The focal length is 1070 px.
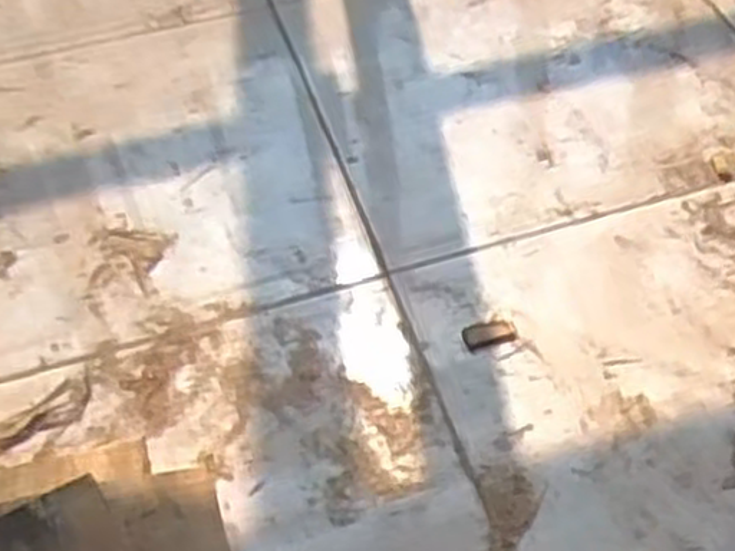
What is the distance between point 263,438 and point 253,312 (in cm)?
11.5

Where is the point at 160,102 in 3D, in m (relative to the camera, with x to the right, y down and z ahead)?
(-0.183, -0.154, 0.991)

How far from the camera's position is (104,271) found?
0.844m

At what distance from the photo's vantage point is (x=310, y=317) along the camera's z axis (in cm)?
78.7

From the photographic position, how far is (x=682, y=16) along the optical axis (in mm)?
1014

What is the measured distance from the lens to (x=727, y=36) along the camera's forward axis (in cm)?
97.9

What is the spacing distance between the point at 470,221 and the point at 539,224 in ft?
0.178

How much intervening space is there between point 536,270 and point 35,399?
366mm

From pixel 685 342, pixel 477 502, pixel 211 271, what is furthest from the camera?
pixel 211 271

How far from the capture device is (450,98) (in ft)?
3.141

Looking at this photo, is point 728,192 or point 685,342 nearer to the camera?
point 685,342

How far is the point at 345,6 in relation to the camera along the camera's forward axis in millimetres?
1085

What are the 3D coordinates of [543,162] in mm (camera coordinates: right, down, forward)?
(147, -94, 884)

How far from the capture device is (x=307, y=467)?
69.6 cm

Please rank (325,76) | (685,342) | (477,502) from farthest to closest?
1. (325,76)
2. (685,342)
3. (477,502)

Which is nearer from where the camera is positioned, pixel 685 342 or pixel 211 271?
pixel 685 342

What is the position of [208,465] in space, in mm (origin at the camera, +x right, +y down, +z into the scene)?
(-102, 124, 702)

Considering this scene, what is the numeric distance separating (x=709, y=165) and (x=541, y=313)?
0.219m

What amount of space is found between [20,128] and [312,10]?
0.298 metres

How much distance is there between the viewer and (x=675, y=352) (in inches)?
28.64

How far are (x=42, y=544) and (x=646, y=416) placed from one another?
0.377 metres

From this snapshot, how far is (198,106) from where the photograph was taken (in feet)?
3.214
